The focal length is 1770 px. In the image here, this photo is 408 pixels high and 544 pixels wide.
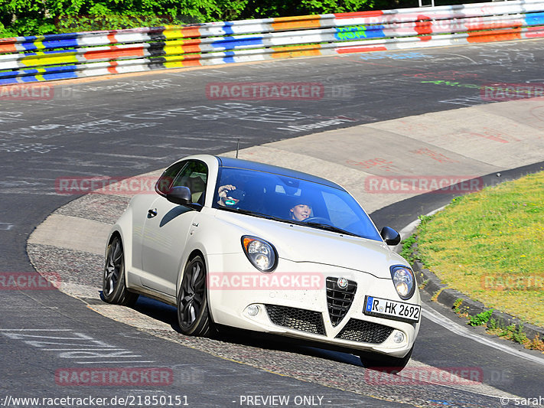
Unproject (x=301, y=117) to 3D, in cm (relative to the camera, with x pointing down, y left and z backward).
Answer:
(-216, -74, -4422)

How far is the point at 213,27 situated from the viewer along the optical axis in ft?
184

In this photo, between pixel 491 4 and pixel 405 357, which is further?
pixel 491 4

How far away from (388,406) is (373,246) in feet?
13.3

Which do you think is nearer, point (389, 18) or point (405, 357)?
point (405, 357)

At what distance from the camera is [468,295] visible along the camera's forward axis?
21.5 metres

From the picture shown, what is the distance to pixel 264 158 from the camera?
35.7 metres

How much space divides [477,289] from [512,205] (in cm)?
820

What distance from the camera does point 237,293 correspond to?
14275 mm

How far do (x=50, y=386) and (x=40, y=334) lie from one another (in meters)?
2.84

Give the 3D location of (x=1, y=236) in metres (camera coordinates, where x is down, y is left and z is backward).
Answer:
(0.43, 3.51, -23.05)

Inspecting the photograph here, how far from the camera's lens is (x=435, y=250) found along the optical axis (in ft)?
84.4

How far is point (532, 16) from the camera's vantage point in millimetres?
69009

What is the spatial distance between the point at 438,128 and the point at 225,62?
15652mm

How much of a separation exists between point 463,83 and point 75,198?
26.9 m

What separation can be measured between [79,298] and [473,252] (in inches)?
333

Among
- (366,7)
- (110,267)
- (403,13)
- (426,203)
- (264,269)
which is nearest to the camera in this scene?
(264,269)

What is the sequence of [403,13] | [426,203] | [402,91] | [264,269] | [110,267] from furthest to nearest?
[403,13] → [402,91] → [426,203] → [110,267] → [264,269]

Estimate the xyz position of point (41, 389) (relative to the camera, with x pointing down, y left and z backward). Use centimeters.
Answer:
(116, 144, -1112)

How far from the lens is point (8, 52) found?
47.0 metres

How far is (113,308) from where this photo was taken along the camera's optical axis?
17.8m

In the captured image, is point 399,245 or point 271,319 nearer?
point 271,319

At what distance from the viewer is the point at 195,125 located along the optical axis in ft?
133
